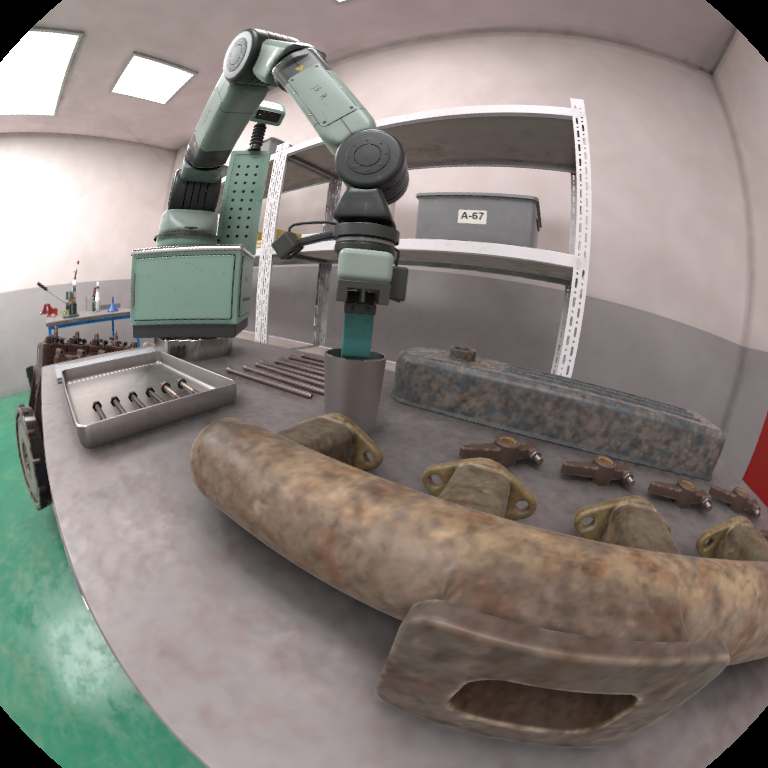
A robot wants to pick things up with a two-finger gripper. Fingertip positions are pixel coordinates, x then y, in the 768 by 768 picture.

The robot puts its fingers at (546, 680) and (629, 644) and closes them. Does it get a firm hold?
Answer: No

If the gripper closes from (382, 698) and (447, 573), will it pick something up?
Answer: No

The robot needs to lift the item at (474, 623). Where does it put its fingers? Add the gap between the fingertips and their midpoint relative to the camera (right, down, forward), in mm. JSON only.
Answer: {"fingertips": [[587, 710], [593, 620]], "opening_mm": 32, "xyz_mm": [56, 75, 42]}

